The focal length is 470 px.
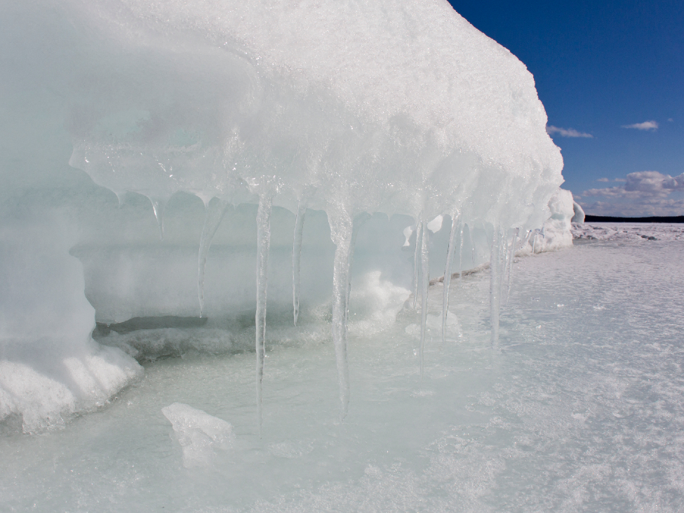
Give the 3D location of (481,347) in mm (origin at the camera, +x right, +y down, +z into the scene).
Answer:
(583, 378, 1970)

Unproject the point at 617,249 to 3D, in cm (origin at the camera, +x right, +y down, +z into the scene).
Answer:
(369, -9, 635)

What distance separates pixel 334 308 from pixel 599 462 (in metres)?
0.74

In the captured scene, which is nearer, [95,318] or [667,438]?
[667,438]

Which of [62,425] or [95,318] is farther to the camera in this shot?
[95,318]

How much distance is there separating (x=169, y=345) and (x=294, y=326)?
51cm

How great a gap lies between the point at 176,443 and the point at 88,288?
0.79 m

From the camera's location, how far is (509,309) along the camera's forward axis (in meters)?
2.72

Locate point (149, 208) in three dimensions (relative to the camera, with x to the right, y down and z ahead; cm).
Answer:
(-70, -18, 170)

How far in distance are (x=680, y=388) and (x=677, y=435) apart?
38 centimetres

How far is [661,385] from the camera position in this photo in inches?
61.3

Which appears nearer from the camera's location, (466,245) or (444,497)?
(444,497)

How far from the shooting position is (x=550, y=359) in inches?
71.7

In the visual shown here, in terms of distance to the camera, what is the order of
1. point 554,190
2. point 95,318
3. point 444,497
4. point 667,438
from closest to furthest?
point 444,497 < point 667,438 < point 95,318 < point 554,190

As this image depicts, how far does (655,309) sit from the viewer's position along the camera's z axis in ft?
8.85

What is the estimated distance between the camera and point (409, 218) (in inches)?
93.4

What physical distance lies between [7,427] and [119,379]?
0.32 meters

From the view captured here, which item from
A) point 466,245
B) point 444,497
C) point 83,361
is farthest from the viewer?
point 466,245

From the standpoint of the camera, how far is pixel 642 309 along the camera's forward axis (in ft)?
8.87

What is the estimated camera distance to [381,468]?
1.08m

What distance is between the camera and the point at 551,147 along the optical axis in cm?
205

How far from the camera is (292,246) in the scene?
216 cm

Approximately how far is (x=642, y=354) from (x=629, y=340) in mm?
202
